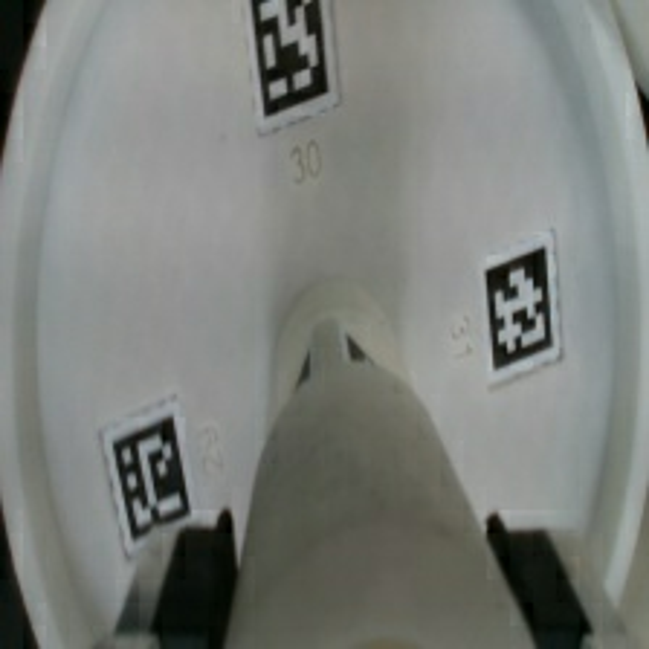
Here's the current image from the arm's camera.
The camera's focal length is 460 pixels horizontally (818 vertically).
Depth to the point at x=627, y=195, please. 13.7 centimetres
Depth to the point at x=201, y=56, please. 13.6 centimetres
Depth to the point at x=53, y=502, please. 14.5 centimetres
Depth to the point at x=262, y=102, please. 13.8 centimetres
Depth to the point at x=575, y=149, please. 14.3 centimetres
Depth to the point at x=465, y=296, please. 14.8 centimetres
